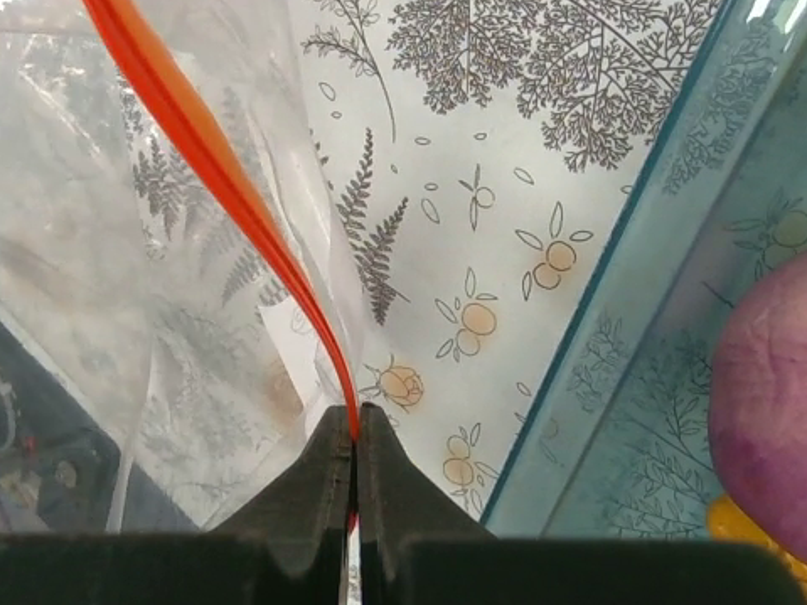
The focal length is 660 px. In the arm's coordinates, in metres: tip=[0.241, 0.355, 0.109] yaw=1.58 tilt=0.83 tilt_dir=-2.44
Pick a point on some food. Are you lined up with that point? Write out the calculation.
Food: pixel (806, 388)
Going straight down, the gripper lands at: (519, 333)
Gap right in the image ~ 0.082 m
Gap up in the image ~ 0.015 m (measured in the arm's xy plane; from this camera angle, the point appears below the landing spot)
Image right, in the arm's axes = (cos(yaw), sin(yaw)) = (cos(1.58), sin(1.58)) = (-0.009, 1.000)
Image up, in the arm's axes = (-sin(yaw), cos(yaw)) = (-1.000, -0.009)
Move = gap right * image right + gap up * image up = 0.082 * (-0.009, 1.000) + 0.015 * (-1.000, -0.009) = (-0.016, 0.082) m
Goal = tip + move = (0.241, 0.355) + (-0.016, 0.082) = (0.225, 0.437) m
Length of the move = sqrt((-0.016)**2 + 0.082**2) = 0.084 m
Lined up (within 0.02 m)? 0.084 >= 0.02, so no
